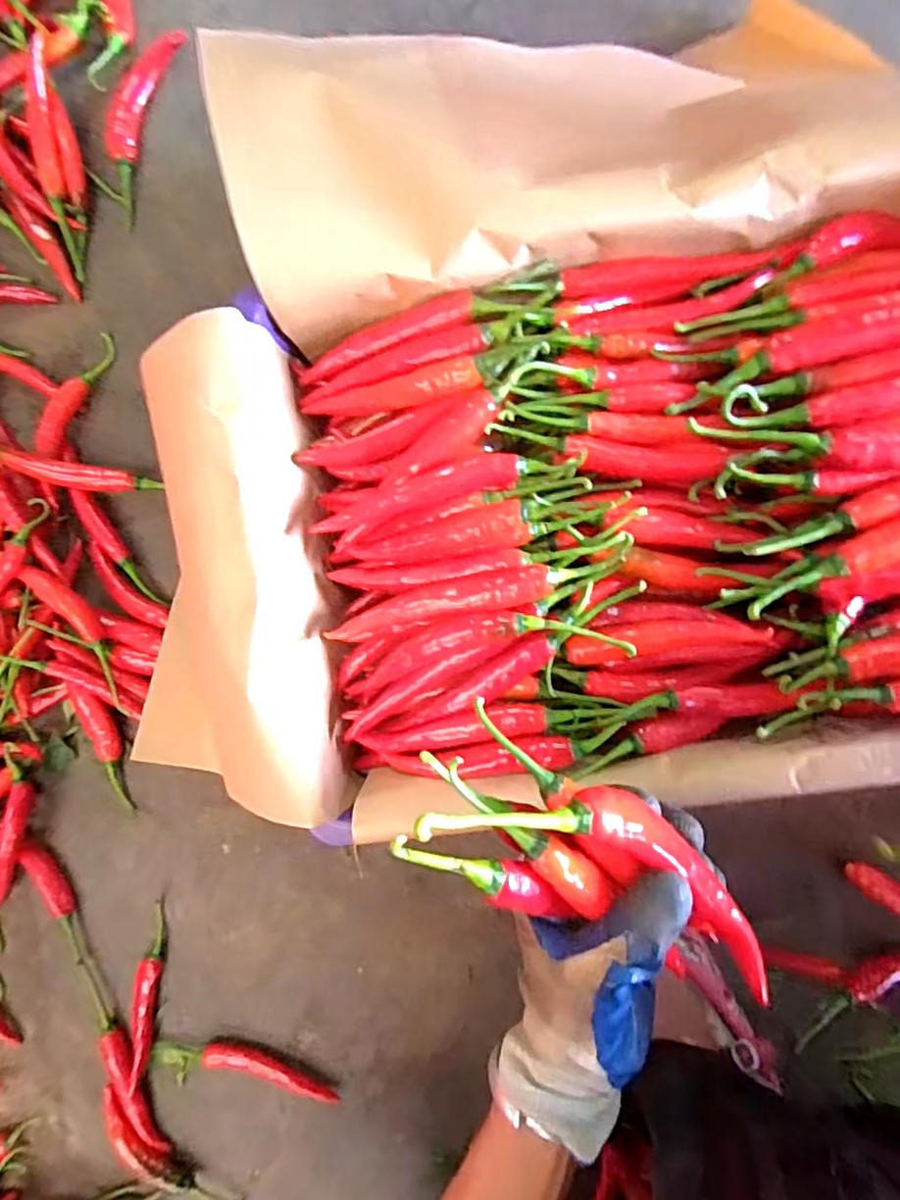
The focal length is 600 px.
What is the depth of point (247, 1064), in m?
0.479
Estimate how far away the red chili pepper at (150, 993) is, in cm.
49.4
